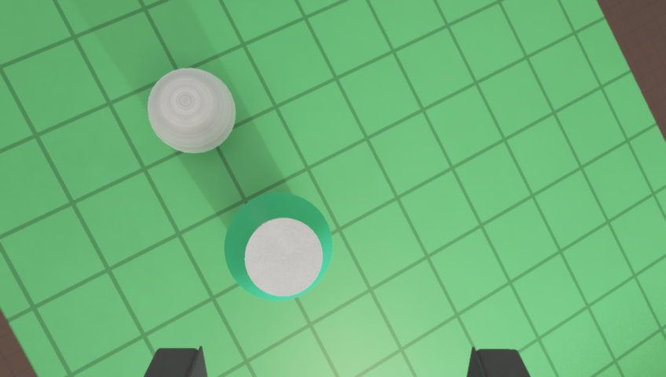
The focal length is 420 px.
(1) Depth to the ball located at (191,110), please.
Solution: The distance between the lens and the ball located at (191,110) is 25.8 cm.
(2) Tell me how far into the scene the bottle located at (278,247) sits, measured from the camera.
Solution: The bottle located at (278,247) lies at roughly 16.2 cm from the camera.
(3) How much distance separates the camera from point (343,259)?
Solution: The z-distance from the camera to point (343,259) is 32.6 cm.
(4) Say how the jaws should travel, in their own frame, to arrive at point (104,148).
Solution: My fingers reach point (104,148) once I move 16.8 cm left, 0.3 cm up and 19.0 cm forward.
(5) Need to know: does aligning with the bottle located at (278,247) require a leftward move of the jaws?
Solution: yep
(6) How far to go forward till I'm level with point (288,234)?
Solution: The remaining forward travel before the fingers are even with point (288,234) is 4.6 cm.
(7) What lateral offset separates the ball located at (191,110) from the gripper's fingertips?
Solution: Lining my fingers up with the ball located at (191,110) takes a sideways move of 9.0 cm left.
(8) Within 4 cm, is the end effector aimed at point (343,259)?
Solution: nope
